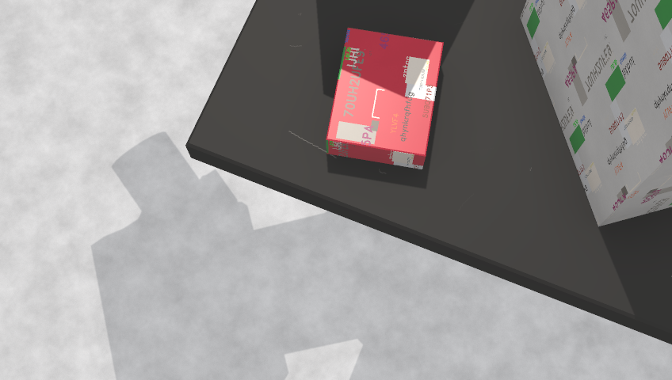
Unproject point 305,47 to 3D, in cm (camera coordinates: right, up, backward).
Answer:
(-2.1, 10.0, -64.5)

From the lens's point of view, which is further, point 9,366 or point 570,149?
point 9,366

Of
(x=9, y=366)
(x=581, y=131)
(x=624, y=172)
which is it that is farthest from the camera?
(x=9, y=366)

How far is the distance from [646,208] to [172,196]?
3.604ft

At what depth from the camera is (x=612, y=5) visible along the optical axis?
1.620 feet

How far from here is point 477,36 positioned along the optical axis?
0.647 meters

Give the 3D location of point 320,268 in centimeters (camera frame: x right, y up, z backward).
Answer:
(-2.6, -13.2, -153.9)

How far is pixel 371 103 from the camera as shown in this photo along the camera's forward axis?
0.602 metres

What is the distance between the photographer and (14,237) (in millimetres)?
1557

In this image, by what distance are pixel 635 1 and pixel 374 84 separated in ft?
0.624

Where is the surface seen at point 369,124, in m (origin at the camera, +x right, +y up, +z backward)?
(0.022, 0.042, -0.598)

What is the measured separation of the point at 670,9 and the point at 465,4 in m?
0.236

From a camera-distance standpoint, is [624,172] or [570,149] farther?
[570,149]

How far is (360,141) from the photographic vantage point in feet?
1.950

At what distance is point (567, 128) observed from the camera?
2.011ft

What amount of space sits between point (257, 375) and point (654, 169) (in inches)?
42.48

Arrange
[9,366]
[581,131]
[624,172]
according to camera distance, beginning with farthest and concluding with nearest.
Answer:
[9,366], [581,131], [624,172]

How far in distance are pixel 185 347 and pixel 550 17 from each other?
1.052 m

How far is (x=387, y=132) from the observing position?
0.596 meters

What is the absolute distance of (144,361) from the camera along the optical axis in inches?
58.79

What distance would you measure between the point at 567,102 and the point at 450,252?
0.124 m

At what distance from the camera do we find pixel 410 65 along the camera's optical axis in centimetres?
61.1
